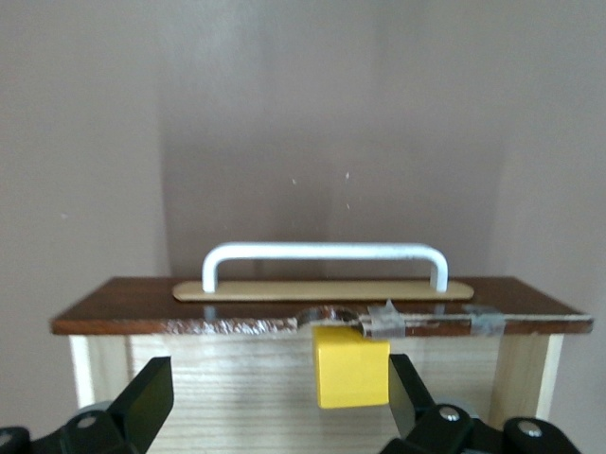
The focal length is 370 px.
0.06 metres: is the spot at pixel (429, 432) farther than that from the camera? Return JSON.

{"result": true}

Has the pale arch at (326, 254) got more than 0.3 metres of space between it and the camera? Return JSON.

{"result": false}

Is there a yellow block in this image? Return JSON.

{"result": true}

